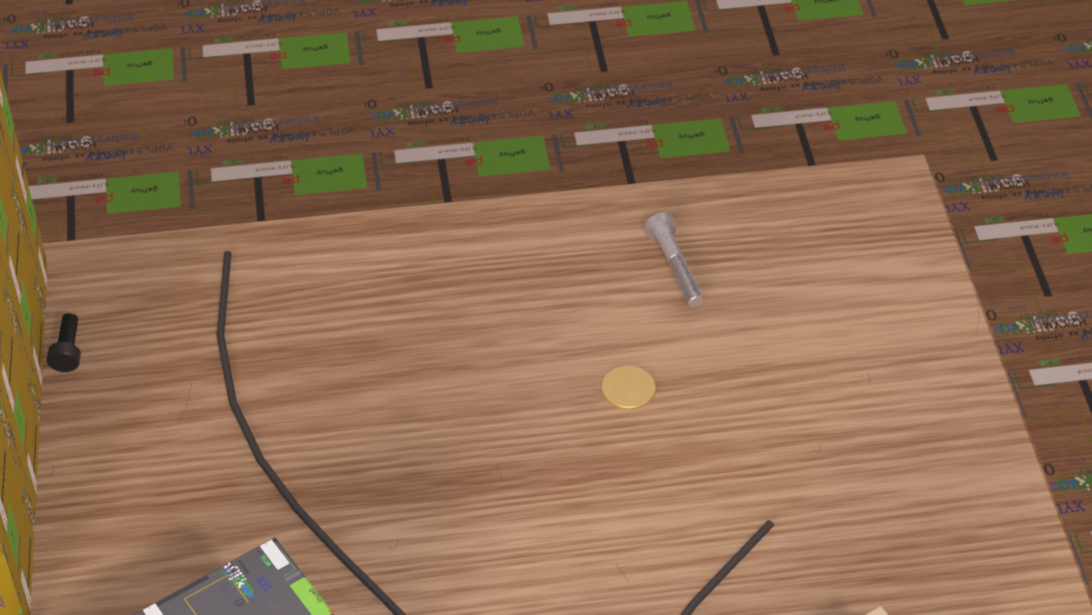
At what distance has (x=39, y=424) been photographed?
999 mm

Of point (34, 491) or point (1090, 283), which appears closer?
point (34, 491)

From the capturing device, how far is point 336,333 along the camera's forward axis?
1.039 meters

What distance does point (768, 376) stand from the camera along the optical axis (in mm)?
1024

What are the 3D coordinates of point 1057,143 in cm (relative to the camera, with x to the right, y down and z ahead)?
(51.8, -16.6, 221.0)

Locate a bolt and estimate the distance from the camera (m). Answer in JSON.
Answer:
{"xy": [664, 235], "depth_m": 1.068}

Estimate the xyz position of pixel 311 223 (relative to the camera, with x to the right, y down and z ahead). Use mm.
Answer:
(-117, -42, 1086)

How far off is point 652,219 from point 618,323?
0.196ft

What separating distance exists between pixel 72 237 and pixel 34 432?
1158 mm

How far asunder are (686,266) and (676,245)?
1.4cm

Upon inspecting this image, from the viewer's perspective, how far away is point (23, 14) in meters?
2.325

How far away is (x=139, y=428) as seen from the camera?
1.000 meters

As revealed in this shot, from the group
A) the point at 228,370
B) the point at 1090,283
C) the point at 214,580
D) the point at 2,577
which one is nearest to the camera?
the point at 214,580

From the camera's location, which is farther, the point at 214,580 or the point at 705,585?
the point at 705,585

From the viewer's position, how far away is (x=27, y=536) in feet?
3.091

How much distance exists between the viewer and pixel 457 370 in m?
1.025

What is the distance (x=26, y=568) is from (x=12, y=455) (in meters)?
0.051

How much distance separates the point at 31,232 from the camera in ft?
3.352
